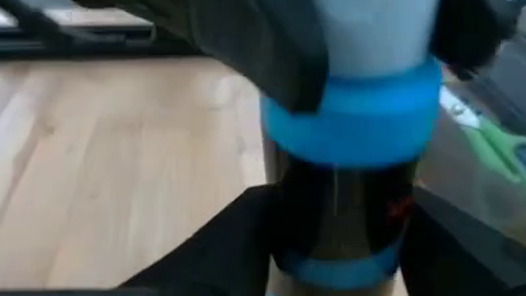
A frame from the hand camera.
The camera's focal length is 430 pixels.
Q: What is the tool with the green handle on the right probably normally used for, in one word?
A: Cutting
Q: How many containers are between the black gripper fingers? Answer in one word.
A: One
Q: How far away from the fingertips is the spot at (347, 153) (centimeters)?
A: 4.2cm.
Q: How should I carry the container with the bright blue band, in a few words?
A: Upright, with a firm grip
